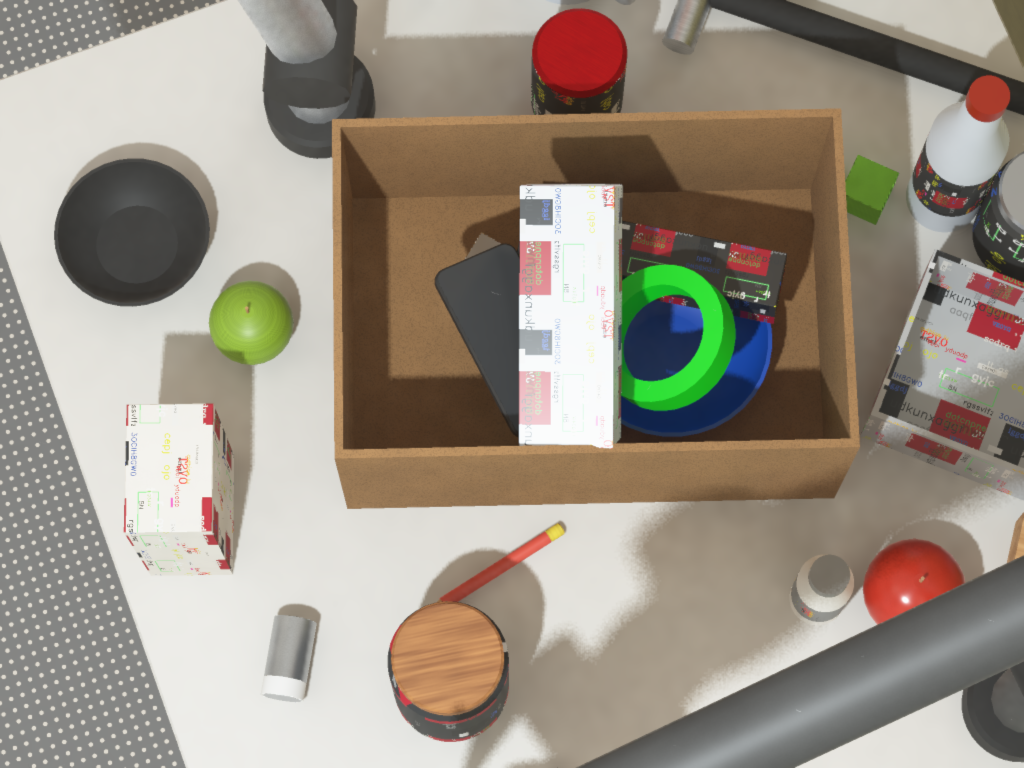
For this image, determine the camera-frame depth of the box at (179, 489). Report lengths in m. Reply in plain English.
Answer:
It's roughly 2.07 metres from the lens.
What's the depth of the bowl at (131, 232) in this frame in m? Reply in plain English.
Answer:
Approximately 2.29 metres.
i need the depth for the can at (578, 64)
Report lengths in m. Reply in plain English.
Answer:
Depth: 2.21 metres.
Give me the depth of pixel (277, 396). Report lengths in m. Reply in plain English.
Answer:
Around 2.26 metres.
